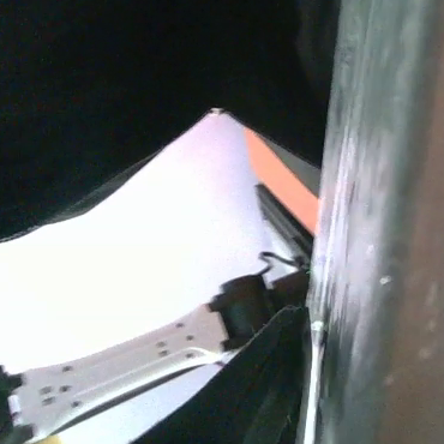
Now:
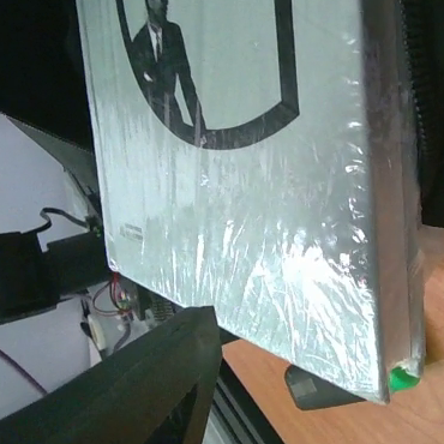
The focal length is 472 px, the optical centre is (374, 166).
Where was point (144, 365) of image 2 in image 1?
on the gripper
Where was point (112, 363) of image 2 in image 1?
on the gripper
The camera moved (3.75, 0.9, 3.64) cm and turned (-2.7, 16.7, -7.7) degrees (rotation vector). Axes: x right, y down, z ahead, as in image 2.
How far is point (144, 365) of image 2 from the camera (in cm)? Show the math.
In image 1: it moves with the camera, so can't triangulate
Depth ≈ 6.9 cm
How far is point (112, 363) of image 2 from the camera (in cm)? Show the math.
In image 1: it moves with the camera, so can't triangulate
Depth ≈ 6.8 cm
